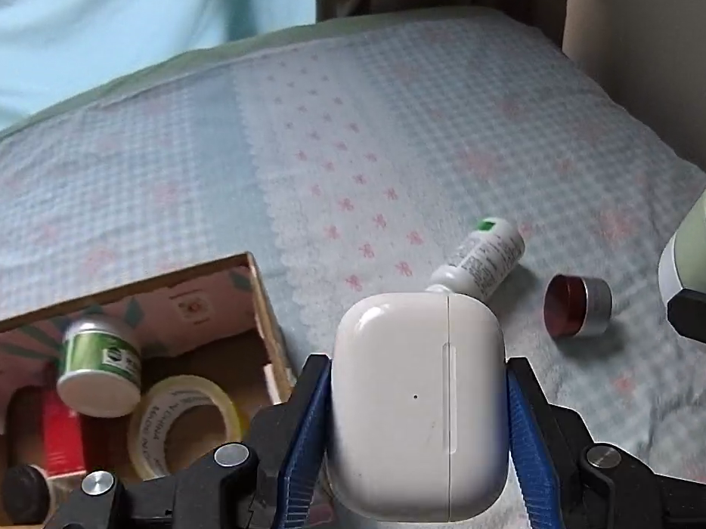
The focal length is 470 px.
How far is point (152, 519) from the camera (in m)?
0.06
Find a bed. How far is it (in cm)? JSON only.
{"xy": [389, 152], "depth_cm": 52.1}
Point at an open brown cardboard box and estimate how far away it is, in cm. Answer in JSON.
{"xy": [268, 318], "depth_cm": 28.5}
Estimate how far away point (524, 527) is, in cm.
28.7
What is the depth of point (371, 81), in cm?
60.7
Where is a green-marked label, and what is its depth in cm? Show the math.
Pixel: (484, 259)
Edges: (465, 239), (506, 273)
Apparent span = sqrt((506 - 465)**2 + (273 - 239)**2) = 53 px
True span ~ 4.6 cm
Distance = focal length * true span / apparent span = 470 * 4.6 / 53 = 40.8 cm
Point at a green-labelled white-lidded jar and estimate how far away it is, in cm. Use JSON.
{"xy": [100, 367], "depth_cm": 26.2}
